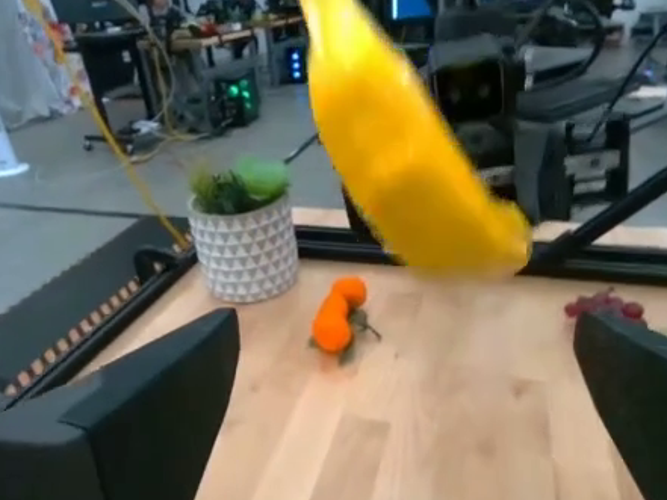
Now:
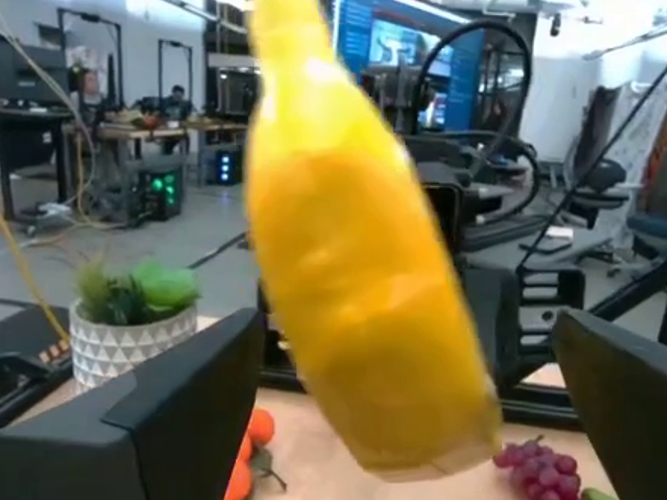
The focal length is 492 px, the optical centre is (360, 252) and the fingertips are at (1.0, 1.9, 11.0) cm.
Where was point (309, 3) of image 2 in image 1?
out of view
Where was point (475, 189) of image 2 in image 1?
[521, 57]
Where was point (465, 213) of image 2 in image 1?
[512, 83]
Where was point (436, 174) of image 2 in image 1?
[484, 46]
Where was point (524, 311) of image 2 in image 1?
[571, 163]
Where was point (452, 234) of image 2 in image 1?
[501, 105]
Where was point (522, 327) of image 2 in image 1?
[574, 177]
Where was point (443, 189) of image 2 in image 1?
[488, 62]
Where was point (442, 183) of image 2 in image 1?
[487, 55]
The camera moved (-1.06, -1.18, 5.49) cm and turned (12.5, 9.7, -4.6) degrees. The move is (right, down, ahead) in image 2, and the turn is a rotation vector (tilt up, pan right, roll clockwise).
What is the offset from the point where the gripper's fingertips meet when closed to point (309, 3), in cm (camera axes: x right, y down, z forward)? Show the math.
In image 1: out of view, so can't triangulate
Estimated depth ≈ 9.6 cm
Right of the camera = (x - centre x) * depth / focal length = (309 - 360) * 9.6 / 492 = -1.0 cm
Down from the camera = (y - centre y) * depth / focal length = (3 - 252) * 9.6 / 492 = -4.9 cm
From the fingertips = (right, down, depth) - fingertips = (-1.0, -4.9, 9.6) - (1.0, 1.9, 11.0) = (-2.0, -6.8, -1.4) cm
Would the fingertips close on that exact spot? no
